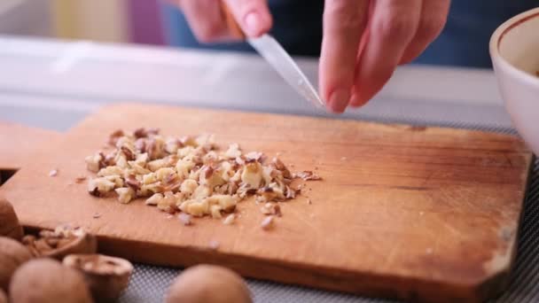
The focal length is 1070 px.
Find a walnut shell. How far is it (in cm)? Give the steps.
Pixel: (60, 242)
Endpoints: (24, 244), (97, 241)
Apparent span = sqrt((97 - 24)**2 + (244 - 241)**2) = 73 px
Physical span ~ 3.8 cm
Depth = focal length * physical span / apparent span = 1070 * 3.8 / 73 = 55.7 cm
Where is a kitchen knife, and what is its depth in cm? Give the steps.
Pixel: (276, 59)
Endpoints: (221, 7), (324, 106)
Apparent span = sqrt((324 - 221)**2 + (106 - 7)**2) = 143 px
Physical span ~ 9.1 cm
Depth = focal length * physical span / apparent span = 1070 * 9.1 / 143 = 68.1 cm
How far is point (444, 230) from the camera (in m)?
0.558
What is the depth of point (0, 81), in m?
0.814
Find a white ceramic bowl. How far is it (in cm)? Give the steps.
Pixel: (519, 72)
Endpoints: (513, 17), (536, 153)
Apparent span = sqrt((536 - 513)**2 + (153 - 17)**2) = 138 px
Physical span ~ 7.6 cm
Depth = focal length * physical span / apparent span = 1070 * 7.6 / 138 = 58.9 cm
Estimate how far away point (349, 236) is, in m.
0.560
